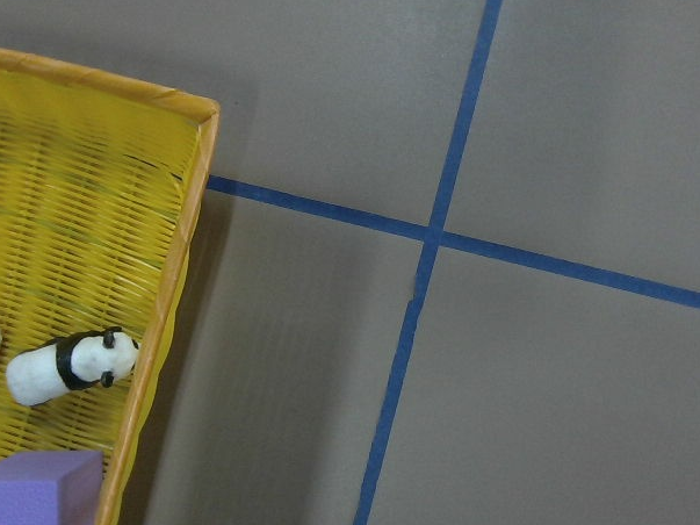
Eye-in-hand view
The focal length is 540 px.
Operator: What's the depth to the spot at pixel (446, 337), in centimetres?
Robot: about 36.1cm
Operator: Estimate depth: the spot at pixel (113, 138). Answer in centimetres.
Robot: about 35.9cm
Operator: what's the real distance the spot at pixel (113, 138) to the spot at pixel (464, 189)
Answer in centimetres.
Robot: about 23.9cm
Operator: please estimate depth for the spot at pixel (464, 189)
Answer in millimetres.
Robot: about 362mm
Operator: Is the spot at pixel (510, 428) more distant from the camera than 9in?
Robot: yes
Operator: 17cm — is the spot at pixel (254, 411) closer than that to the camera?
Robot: no
